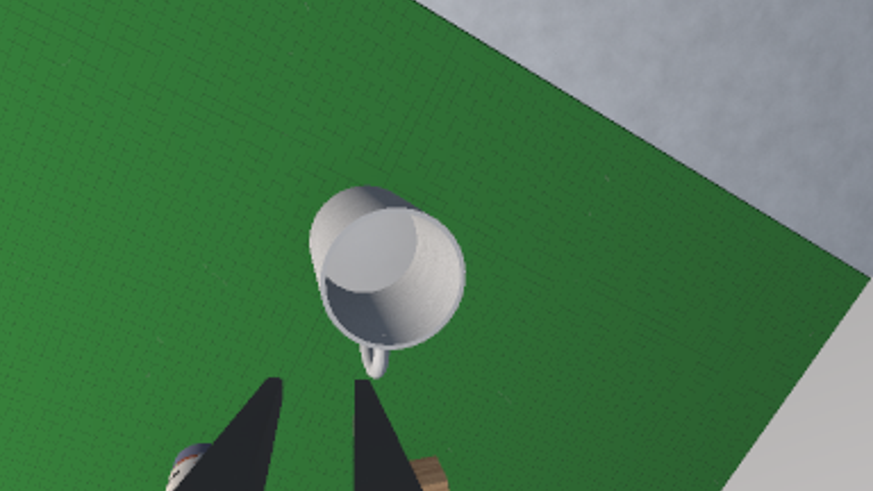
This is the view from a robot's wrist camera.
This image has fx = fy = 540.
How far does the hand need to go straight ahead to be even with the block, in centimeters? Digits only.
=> 21.5
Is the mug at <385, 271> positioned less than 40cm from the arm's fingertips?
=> yes
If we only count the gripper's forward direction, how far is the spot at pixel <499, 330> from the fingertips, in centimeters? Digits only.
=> 26.5
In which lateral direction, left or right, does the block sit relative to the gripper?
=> right
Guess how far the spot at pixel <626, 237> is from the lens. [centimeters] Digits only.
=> 43.8
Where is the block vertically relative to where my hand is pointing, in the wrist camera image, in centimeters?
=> down by 21.9
